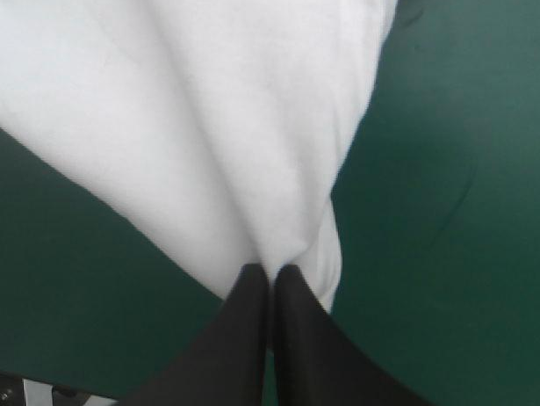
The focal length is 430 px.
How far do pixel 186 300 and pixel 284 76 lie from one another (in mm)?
118

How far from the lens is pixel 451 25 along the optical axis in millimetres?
144

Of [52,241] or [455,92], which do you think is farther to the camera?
[52,241]

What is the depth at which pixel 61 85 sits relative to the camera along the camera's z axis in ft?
0.46

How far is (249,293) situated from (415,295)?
4.19 inches

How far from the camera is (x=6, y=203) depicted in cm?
19.8

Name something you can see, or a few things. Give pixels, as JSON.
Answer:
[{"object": "T-shirt", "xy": [178, 124]}]

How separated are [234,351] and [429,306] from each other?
130mm

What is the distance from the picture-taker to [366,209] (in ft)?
0.57

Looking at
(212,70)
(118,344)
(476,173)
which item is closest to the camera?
(212,70)

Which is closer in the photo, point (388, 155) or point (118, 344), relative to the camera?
point (388, 155)

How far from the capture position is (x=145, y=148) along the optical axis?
141 millimetres

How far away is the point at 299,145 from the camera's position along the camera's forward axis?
13.3 centimetres

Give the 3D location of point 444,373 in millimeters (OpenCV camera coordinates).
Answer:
(76, 74, 195)

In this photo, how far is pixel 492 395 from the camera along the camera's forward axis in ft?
0.64

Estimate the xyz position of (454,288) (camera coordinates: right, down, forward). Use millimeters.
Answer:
(74, 34, 179)

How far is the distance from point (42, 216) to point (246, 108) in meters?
0.12

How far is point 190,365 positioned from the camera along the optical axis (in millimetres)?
73
